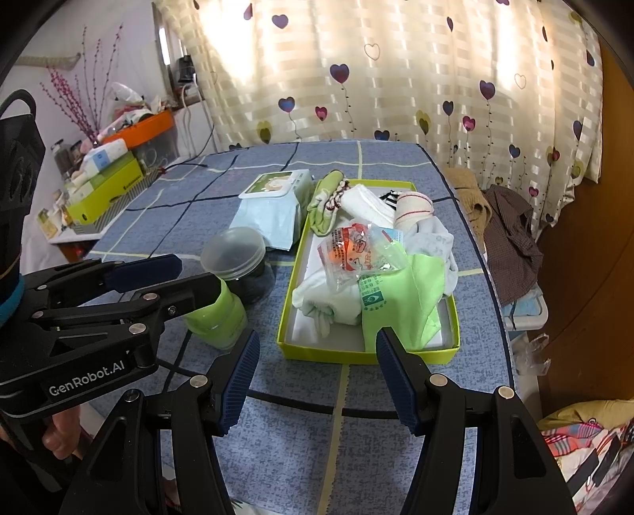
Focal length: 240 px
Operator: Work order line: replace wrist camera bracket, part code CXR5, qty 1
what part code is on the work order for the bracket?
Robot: The part code for the bracket is CXR5.
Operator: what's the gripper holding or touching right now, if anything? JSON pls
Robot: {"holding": null, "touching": null}
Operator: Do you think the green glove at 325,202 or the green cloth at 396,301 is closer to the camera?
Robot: green cloth
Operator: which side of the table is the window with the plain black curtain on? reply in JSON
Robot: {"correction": "the curtain isn't plain black, it's a pale cream one with hearts on it", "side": "far side of the table"}
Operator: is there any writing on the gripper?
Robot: Yes, it says GEN ROBOTICS on the arm at the left.
